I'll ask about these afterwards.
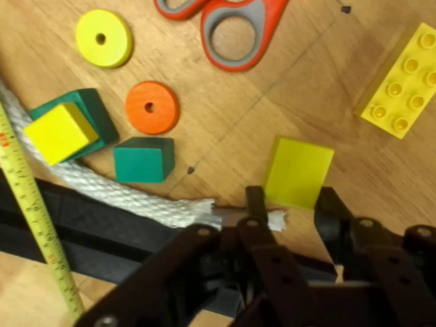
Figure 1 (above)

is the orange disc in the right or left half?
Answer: left
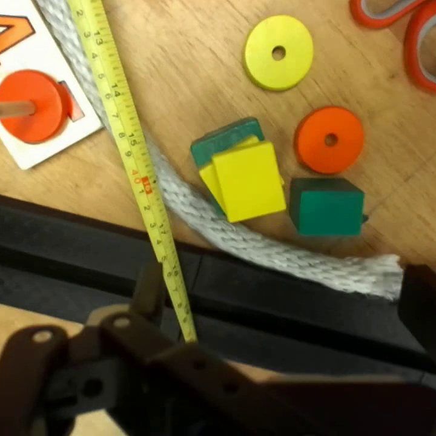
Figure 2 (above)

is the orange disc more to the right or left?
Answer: right
